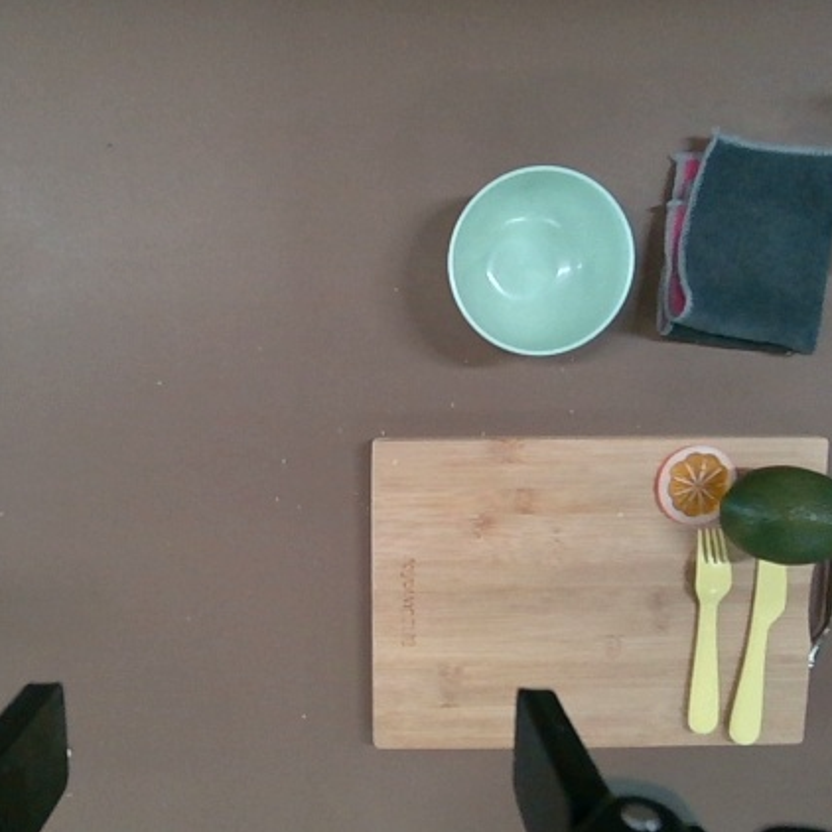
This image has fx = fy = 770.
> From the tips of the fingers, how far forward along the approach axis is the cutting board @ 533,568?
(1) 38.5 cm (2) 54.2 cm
1
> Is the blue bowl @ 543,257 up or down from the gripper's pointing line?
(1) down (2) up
2
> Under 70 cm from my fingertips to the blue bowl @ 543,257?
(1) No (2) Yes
2
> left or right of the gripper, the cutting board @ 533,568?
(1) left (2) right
2
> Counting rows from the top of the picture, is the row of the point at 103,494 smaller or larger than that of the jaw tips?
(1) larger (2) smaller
2
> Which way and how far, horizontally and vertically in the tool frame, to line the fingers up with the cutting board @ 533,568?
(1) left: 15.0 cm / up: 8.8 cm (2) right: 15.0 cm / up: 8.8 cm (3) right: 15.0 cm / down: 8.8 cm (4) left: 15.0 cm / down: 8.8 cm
3
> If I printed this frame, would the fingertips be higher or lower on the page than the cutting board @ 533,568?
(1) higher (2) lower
2
